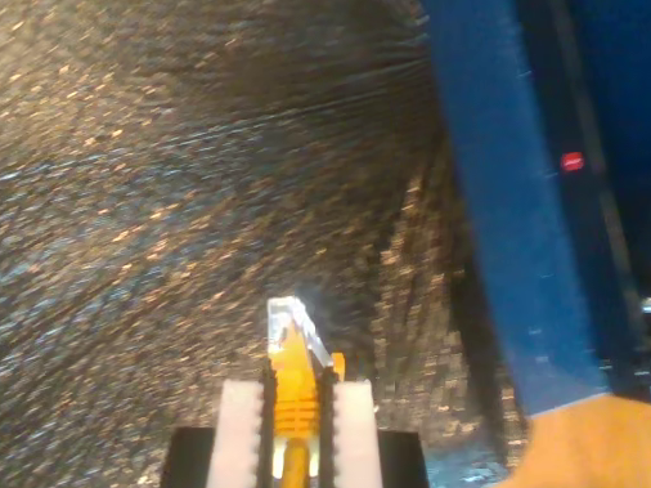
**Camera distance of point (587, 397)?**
49.4 cm

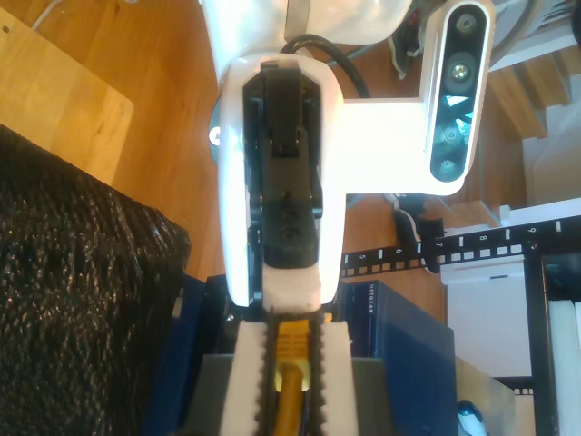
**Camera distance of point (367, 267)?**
61.5 cm

